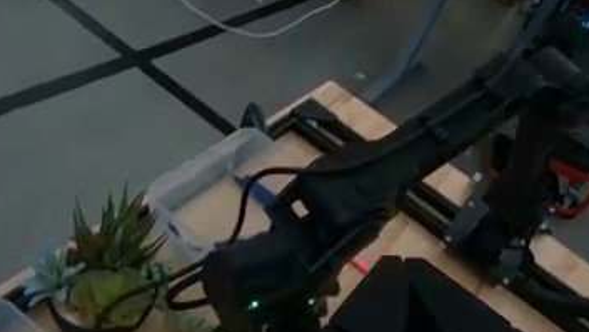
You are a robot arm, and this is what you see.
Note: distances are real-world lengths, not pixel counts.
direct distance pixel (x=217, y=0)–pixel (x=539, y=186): 2.480 m
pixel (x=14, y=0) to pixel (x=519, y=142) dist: 2.327 m
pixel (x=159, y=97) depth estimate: 2.240 m
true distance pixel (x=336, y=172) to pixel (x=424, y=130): 0.086 m
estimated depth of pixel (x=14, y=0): 2.364 m
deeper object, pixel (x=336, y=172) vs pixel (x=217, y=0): Pixel (x=217, y=0)
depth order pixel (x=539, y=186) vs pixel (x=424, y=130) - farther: Pixel (x=539, y=186)
